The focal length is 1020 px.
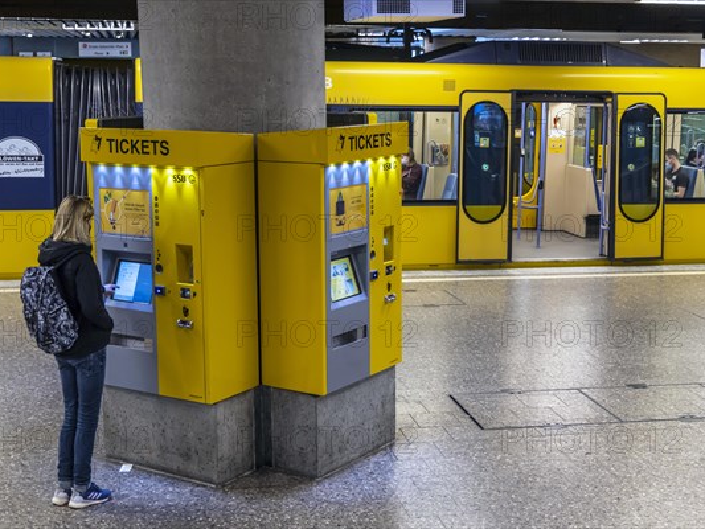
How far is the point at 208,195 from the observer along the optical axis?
18.2 ft

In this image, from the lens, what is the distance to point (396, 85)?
479 inches

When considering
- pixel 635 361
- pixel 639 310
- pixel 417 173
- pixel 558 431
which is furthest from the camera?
pixel 417 173

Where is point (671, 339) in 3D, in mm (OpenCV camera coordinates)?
(2906, 681, 9282)

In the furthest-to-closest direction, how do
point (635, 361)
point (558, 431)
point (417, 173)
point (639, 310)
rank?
point (417, 173) → point (639, 310) → point (635, 361) → point (558, 431)

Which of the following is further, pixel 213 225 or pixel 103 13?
pixel 103 13

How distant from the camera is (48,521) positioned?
17.5ft

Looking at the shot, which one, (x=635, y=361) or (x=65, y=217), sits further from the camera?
(x=635, y=361)

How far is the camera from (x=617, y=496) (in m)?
5.66

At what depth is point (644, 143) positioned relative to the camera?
42.6 ft

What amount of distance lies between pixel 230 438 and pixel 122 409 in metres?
0.72

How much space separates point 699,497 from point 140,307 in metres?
3.31

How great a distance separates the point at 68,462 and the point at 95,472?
49 centimetres

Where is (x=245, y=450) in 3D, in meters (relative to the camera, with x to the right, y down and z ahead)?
(-0.63, 1.09, 5.99)

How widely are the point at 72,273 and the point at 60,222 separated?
28 centimetres

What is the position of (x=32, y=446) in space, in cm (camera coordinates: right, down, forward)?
(-200, 114, 642)

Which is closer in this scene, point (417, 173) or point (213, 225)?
point (213, 225)

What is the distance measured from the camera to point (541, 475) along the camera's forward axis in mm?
5966

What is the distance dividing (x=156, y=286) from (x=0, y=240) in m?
6.47

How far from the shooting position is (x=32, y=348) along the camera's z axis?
875cm

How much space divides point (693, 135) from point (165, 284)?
369 inches

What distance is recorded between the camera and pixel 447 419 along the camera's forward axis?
6.99 metres

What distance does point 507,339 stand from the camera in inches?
364
